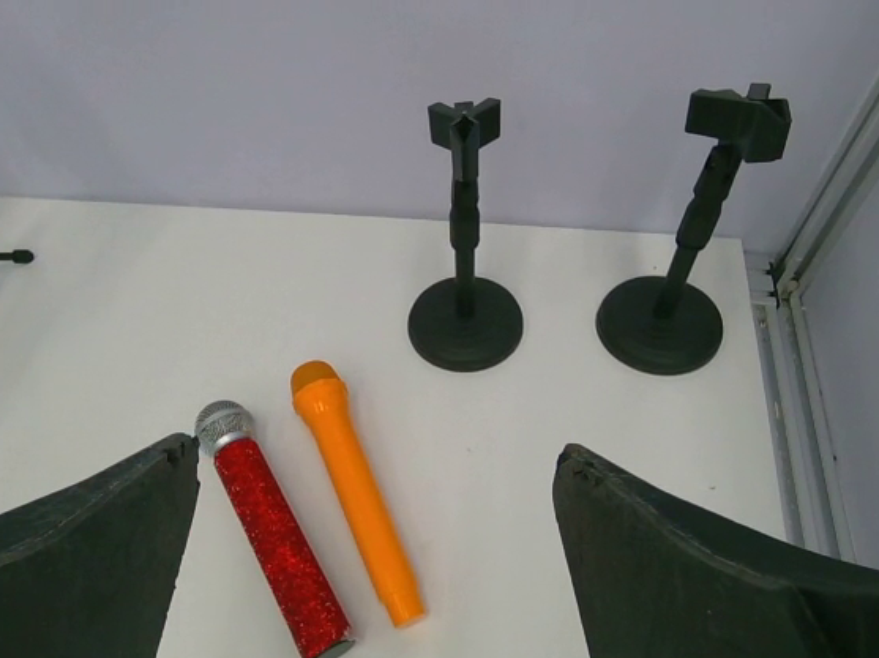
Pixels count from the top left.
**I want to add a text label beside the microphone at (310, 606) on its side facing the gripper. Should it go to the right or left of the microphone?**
right

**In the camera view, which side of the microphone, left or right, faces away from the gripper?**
left

